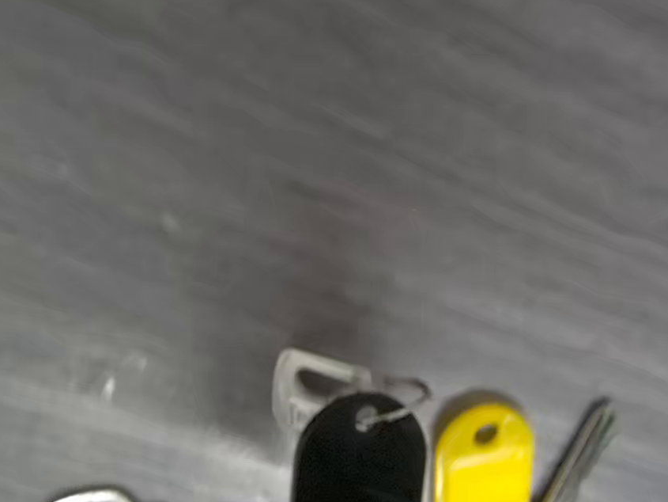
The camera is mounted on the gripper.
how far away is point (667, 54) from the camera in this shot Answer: roughly 0.10 meters
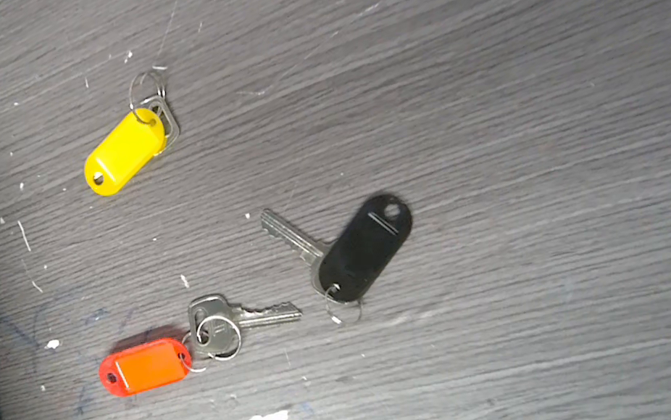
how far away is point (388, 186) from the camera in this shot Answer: roughly 0.22 meters
